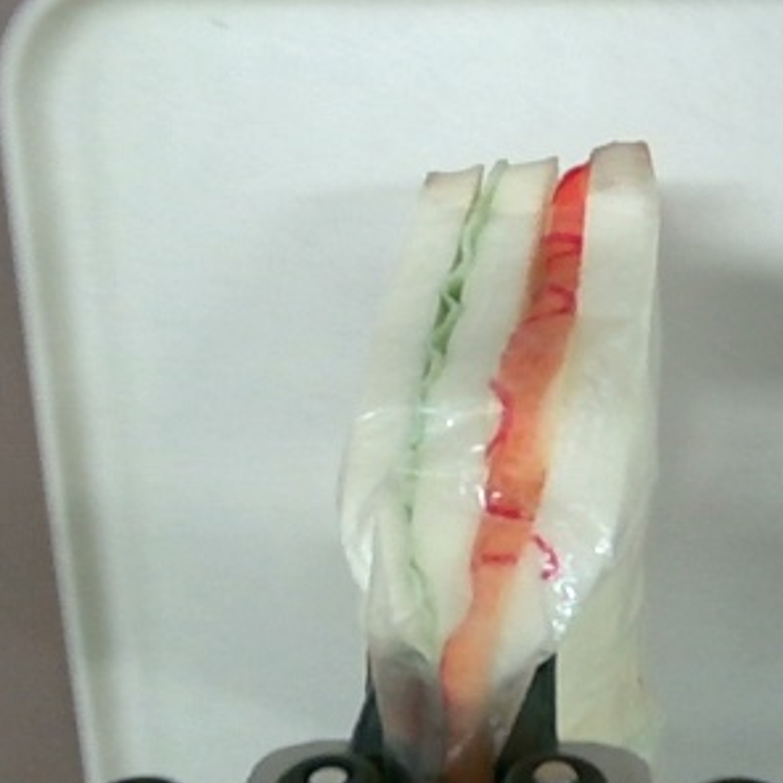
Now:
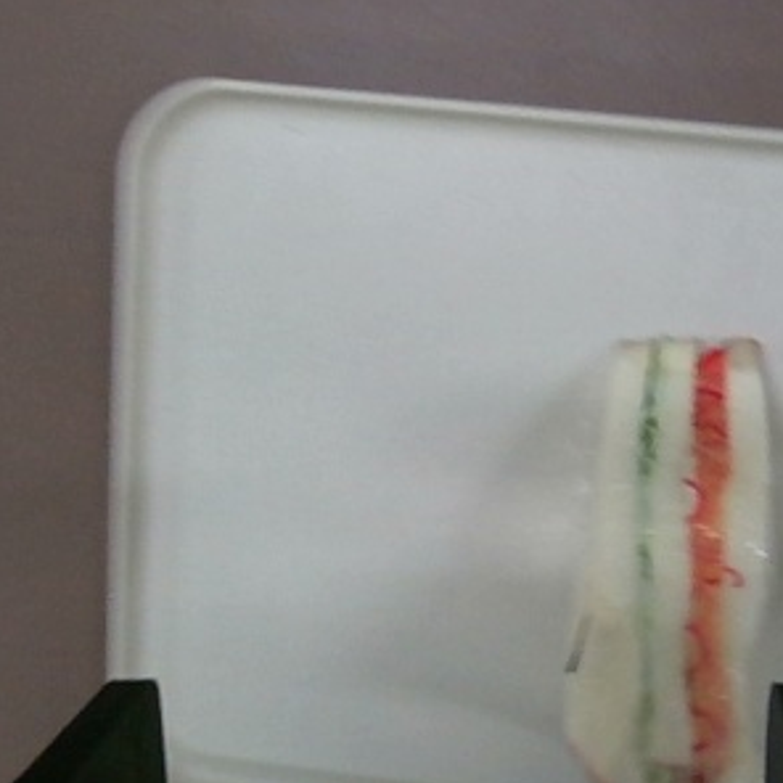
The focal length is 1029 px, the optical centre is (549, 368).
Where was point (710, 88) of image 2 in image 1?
out of view
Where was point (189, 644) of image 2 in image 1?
[181, 692]
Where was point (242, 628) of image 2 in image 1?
[242, 669]
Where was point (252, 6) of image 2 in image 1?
out of view
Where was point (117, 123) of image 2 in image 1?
out of view
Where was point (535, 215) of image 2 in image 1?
[564, 111]
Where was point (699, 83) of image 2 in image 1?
out of view
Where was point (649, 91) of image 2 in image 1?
out of view
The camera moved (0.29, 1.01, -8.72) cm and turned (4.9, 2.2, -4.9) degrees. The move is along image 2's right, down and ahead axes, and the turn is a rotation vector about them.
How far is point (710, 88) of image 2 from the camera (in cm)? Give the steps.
In image 1: out of view, so can't triangulate
Estimated depth ≈ 33.3 cm
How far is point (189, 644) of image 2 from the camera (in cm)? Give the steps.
In image 1: (181, 692)
Lens distortion: small
Corrected for the turn = (181, 692) rotated by (-4.9, -2.2, 4.9) degrees = (92, 761)
Shift in y = 761 - 644 = 117 px
Pixels from centre = 761 - 368 = 393 px
Depth = (focal length × move down - pixels from centre × move ahead) / shift = (1029 × 1.01 - 393 × (-8.72)) / 117 = (1039.29 - (-3426.96)) / 117 = 4466.25 / 117 = 38.2 cm
